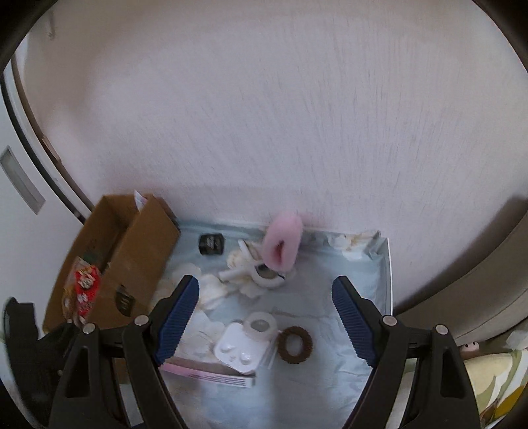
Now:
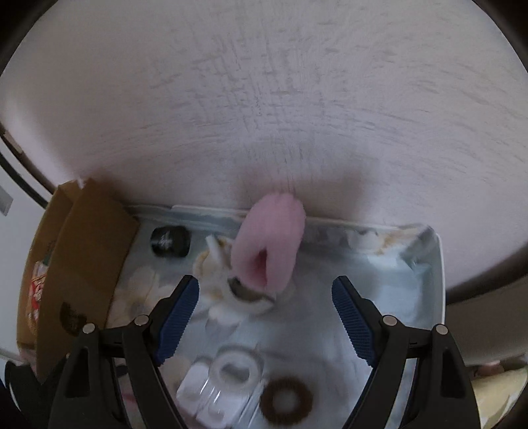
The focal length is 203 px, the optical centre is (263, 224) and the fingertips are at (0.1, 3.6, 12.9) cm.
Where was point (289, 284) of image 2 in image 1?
[293, 269]
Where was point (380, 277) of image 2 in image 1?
[351, 265]
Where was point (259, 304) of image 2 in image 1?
[275, 281]
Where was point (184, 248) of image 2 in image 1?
[221, 249]
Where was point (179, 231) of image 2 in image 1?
[218, 237]
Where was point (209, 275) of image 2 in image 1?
[240, 266]
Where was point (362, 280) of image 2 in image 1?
[339, 267]
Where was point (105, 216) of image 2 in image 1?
[158, 224]
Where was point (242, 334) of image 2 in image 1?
[263, 301]
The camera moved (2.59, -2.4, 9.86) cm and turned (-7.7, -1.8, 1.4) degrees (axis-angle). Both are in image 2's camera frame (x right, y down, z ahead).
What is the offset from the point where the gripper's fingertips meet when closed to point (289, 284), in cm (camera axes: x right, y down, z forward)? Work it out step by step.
In image 1: (293, 269)
Lens distortion: small
With the camera's turn undone = (293, 269) rotated by (7.7, 1.8, -1.4) degrees = (300, 240)
Disparity in y = 240 - 284 = -44 px
Pixels from centre = 240 - 224 = 16 px
Depth = (focal length * move down - pixels from centre * move ahead) / disparity = (203 * (-2.4) - 16 * 9.86) / (-44) = (-487.2 - 157.76) / (-44) = -644.96 / (-44) = 14.7 cm
Right of the camera: about 2.0 cm
Down from the camera: about 4.5 cm
Offset = (right, down, depth) - fingertips = (2.0, 4.5, 14.7) - (0.1, 3.6, 12.9) = (1.9, 0.9, 1.8) cm
Would closing now pinch that exact spot? no
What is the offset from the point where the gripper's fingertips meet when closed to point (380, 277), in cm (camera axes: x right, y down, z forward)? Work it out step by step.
In image 1: (351, 265)
Lens distortion: significant, but it mostly cancels in the depth
With the camera's turn undone = (351, 265) rotated by (7.7, 1.8, -1.4) degrees = (358, 235)
Disparity in y = 235 - 277 = -42 px
Pixels from centre = 235 - 224 = 11 px
Depth = (focal length * move down - pixels from centre * move ahead) / disparity = (203 * (-2.4) - 11 * 9.86) / (-42) = (-487.2 - 108.46) / (-42) = -595.66 / (-42) = 14.2 cm
Right of the camera: about 9.6 cm
Down from the camera: about 4.3 cm
Offset = (right, down, depth) - fingertips = (9.6, 4.3, 14.2) - (0.1, 3.6, 12.9) = (9.5, 0.7, 1.3) cm
Would closing now pinch that exact spot? no
